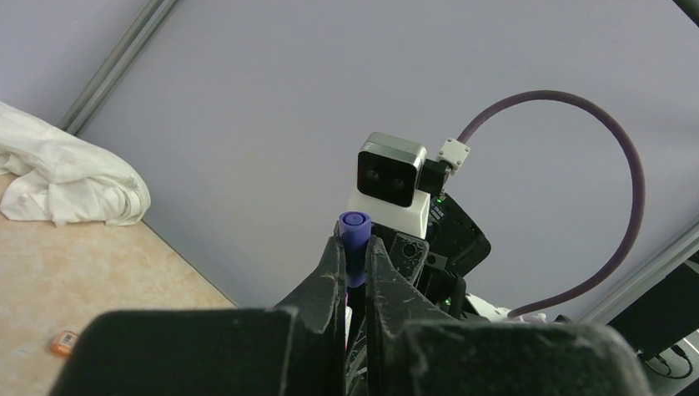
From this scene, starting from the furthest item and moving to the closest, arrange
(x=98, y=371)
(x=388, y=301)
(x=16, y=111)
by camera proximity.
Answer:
(x=16, y=111)
(x=388, y=301)
(x=98, y=371)

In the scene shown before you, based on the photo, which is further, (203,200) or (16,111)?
(203,200)

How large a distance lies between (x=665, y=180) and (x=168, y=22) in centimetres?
98.9

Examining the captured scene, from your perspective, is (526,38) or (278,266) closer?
(526,38)

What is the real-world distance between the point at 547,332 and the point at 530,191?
0.722 metres

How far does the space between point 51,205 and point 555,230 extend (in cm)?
85.5

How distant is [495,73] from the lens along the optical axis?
2.146 ft

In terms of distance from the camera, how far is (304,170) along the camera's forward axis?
0.725 metres

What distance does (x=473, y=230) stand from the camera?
308mm

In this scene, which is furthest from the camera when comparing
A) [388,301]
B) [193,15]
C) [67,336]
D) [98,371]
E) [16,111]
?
[193,15]

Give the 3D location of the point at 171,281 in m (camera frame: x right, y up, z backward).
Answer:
(-0.306, -0.143, -0.621)

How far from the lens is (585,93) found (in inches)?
25.14

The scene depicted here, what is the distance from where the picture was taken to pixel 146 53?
2.357ft

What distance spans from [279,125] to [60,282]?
426mm

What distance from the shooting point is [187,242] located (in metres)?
0.766

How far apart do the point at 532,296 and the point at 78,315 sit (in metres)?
0.753

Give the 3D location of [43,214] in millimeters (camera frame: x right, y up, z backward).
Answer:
(-444, -24, -527)

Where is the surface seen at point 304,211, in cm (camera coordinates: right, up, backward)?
(-9.2, -2.8, -73.7)

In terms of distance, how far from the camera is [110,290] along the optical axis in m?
0.518

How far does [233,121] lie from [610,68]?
0.707 m

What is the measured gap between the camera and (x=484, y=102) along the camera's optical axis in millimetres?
665

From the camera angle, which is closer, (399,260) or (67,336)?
(399,260)

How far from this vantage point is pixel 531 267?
0.700 metres
